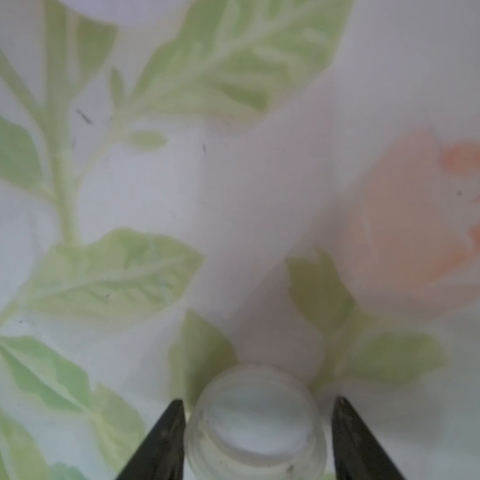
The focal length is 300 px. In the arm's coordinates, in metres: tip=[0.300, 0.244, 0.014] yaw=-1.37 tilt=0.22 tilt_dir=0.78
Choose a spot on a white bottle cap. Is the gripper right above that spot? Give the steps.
White bottle cap: at (256, 426)
Spot straight below the gripper: (260, 409)
Offset right in the image: about 0.000 m
Offset up in the image: about -0.007 m
Image right, in the arm's axes = (cos(yaw), sin(yaw)) = (cos(-1.37), sin(-1.37)) = (0.199, -0.980)
Image up, in the arm's axes = (-sin(yaw), cos(yaw)) = (0.980, 0.199)
Move = offset right * image right + offset up * image up = 0.000 * (0.199, -0.980) + (-0.007) * (0.980, 0.199) = (-0.007, -0.001) m
Goal = tip + move = (0.300, 0.244) + (-0.007, -0.001) = (0.293, 0.243) m
Length of the move = sqrt((-0.007)^2 + (-0.001)^2) = 0.007 m
Lined up (within 0.02 m)? 0.007 < 0.02, so yes
